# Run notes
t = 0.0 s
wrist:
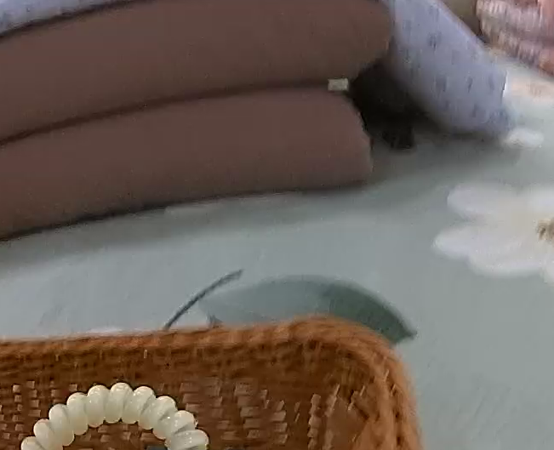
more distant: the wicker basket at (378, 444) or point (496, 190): point (496, 190)
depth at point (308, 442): 208 mm
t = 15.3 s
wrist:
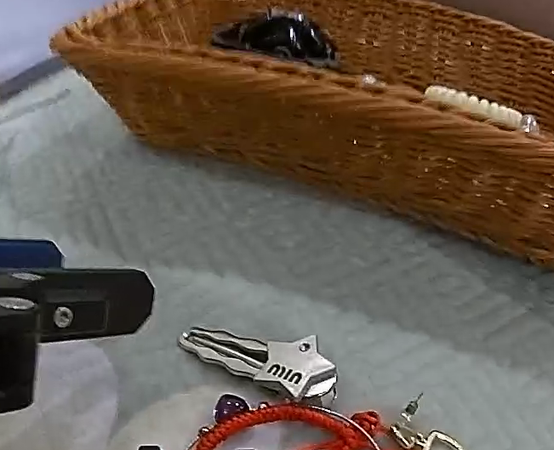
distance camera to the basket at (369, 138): 197 mm
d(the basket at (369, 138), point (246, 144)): 61 mm
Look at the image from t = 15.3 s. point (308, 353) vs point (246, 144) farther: point (246, 144)
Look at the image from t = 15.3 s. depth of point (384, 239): 213 mm
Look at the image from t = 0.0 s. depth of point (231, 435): 215 mm
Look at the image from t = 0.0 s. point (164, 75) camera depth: 481 mm
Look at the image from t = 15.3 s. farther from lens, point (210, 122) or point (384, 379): point (210, 122)
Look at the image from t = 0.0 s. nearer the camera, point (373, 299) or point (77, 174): point (373, 299)
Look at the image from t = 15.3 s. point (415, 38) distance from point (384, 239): 173 mm
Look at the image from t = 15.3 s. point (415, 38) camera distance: 319 mm
